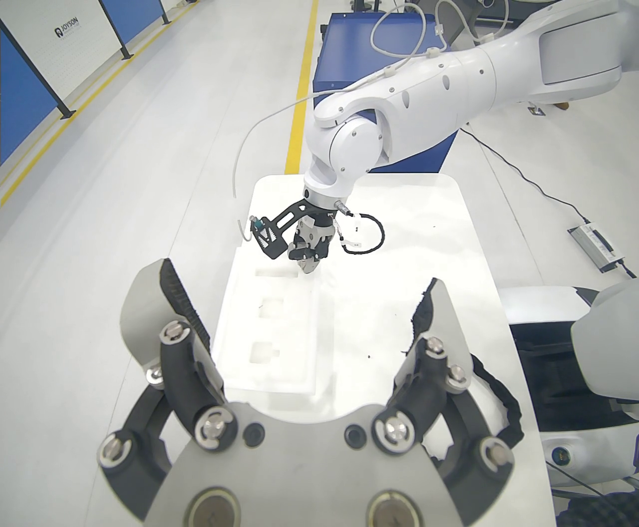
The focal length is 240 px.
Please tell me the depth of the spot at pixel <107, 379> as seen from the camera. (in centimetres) Close to 106.9 cm.
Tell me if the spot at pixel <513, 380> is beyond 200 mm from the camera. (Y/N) Y.
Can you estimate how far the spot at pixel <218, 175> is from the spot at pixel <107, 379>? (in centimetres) Best guess: 135.3 cm.
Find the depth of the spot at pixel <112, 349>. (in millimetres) Close to 1132 mm.
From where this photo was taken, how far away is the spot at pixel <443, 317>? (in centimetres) Approximately 10.0 cm.
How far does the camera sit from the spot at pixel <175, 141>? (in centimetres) Its depth is about 190.7 cm.
